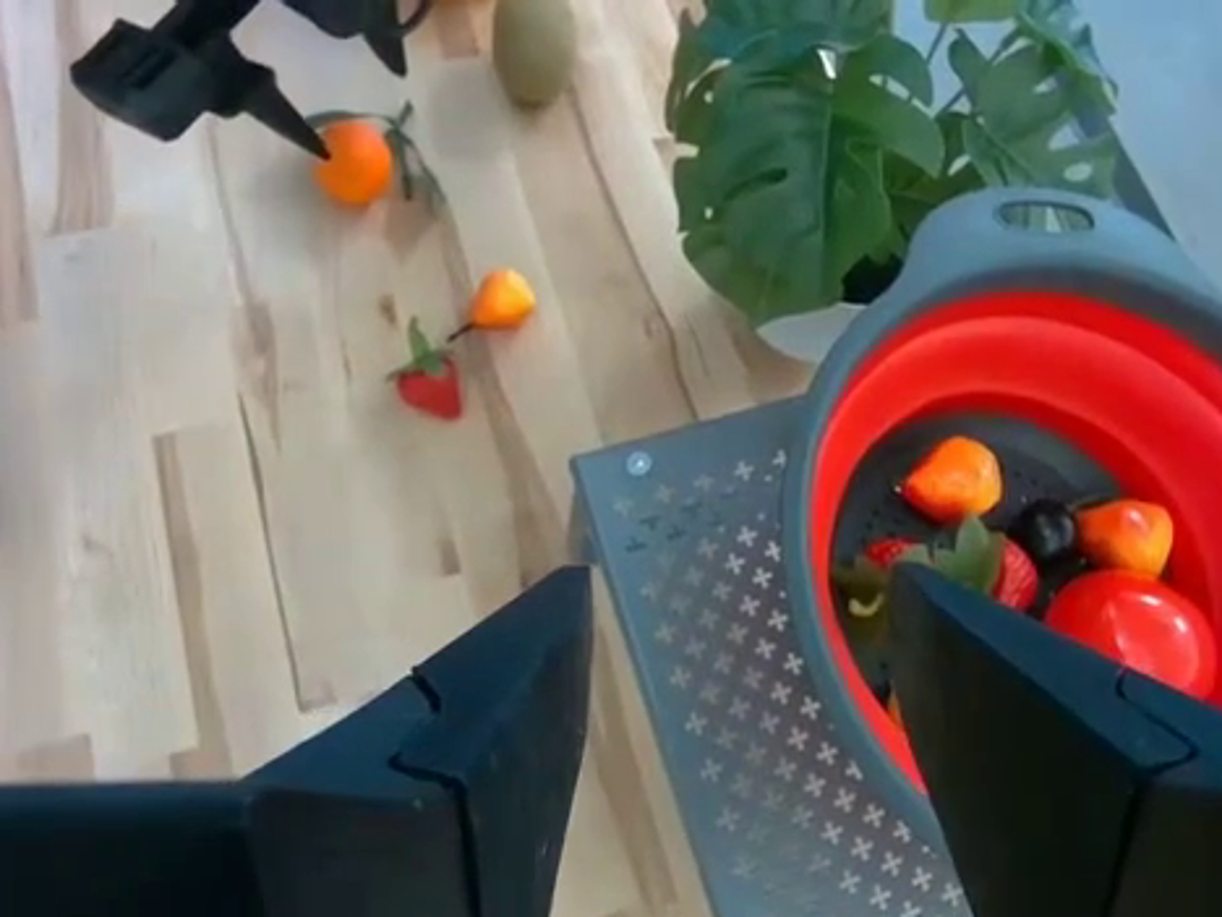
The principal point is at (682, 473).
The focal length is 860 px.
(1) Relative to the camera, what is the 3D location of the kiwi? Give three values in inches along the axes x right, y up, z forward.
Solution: (-3.3, 9.6, 19.5)
